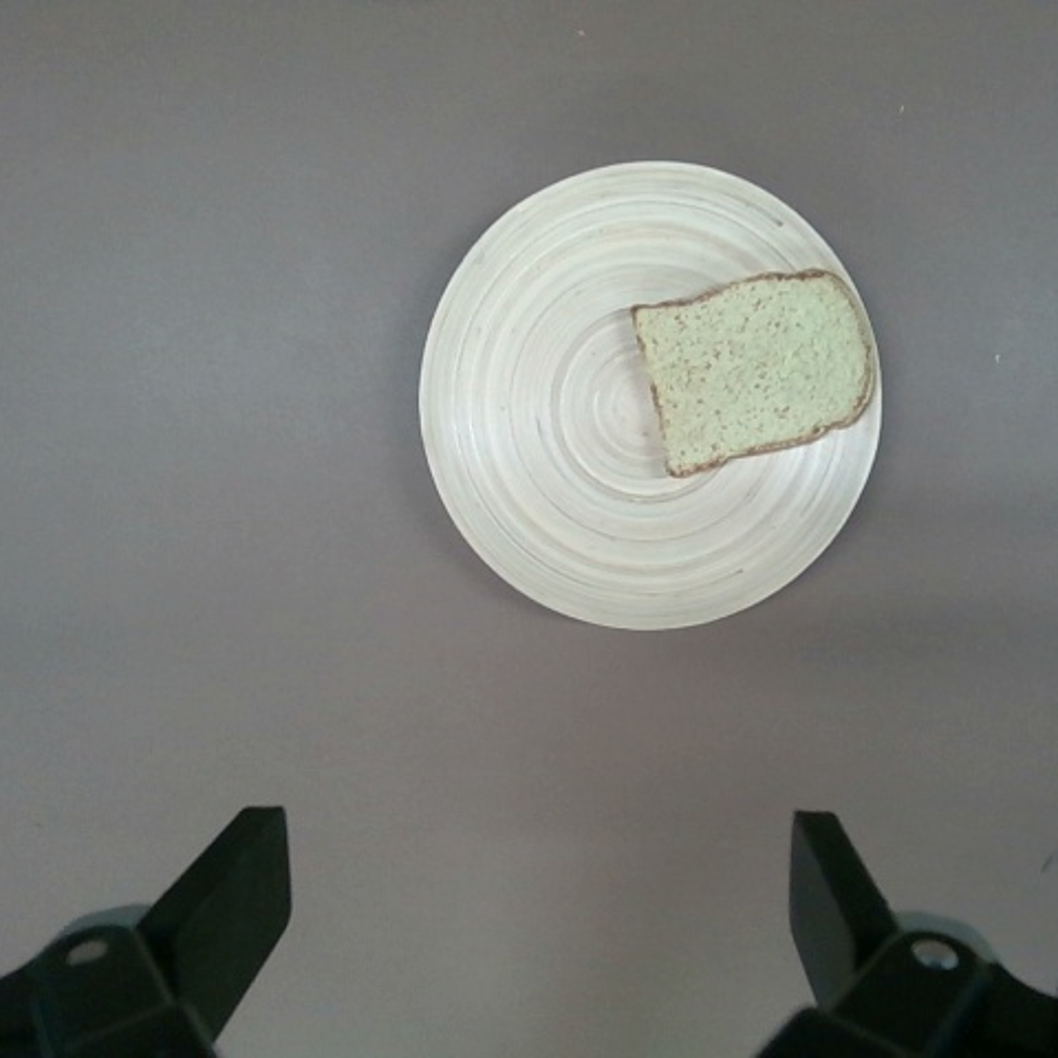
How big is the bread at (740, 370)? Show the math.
Actual size ≈ 14.1 cm
Opposite edges: (653, 393), (869, 338)
Size in pixels = √((869 − 653)² + (393 − 338)²) = 223 px
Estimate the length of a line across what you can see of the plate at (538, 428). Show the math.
Actual size ≈ 30.5 cm
Opposite edges: (590, 173), (704, 621)
Size in pixels = √((704 − 590)² + (621 − 173)²) = 462 px
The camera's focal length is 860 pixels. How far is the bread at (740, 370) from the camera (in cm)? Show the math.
Depth = focal length × actual size / size in pixels = 860 × 14.1 / 223 = 54.4 cm
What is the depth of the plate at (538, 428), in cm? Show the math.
Depth = focal length × actual size / size in pixels = 860 × 30.5 / 462 = 56.8 cm
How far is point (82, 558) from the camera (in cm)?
61.3
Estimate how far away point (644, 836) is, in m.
0.641
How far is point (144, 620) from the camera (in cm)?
61.9
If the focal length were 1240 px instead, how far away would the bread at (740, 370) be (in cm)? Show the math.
Depth = focal length × actual size / size in pixels = 1240 × 14.1 / 223 = 78.4 cm
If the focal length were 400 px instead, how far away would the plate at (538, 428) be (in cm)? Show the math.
Depth = focal length × actual size / size in pixels = 400 × 30.5 / 462 = 26.4 cm
